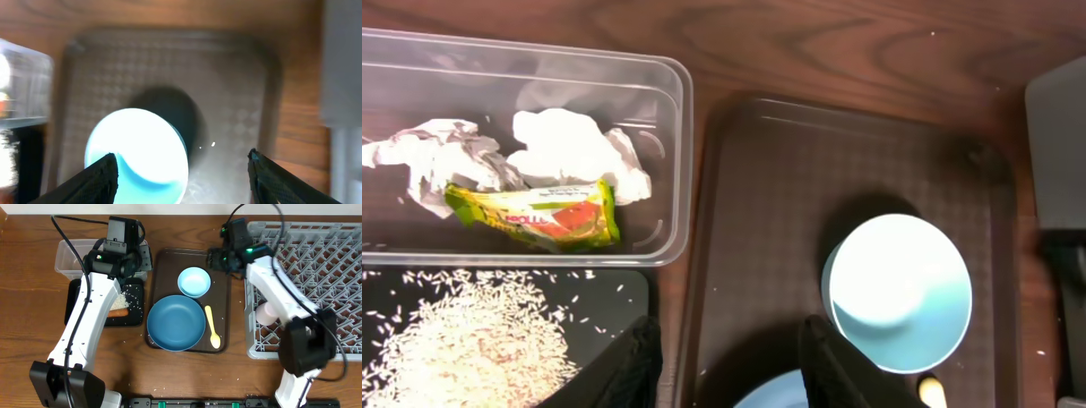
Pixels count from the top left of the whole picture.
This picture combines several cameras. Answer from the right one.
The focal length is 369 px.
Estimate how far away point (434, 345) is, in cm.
27.1
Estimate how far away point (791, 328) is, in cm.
31.4
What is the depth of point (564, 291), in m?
0.291
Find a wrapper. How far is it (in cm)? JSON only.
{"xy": [532, 213], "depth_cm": 26.0}
